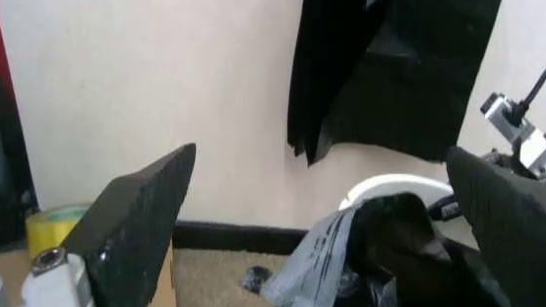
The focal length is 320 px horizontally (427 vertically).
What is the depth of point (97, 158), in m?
0.567
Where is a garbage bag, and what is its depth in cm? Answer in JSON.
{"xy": [401, 1], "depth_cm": 48.2}
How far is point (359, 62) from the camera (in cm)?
51.4
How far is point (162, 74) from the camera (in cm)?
52.6
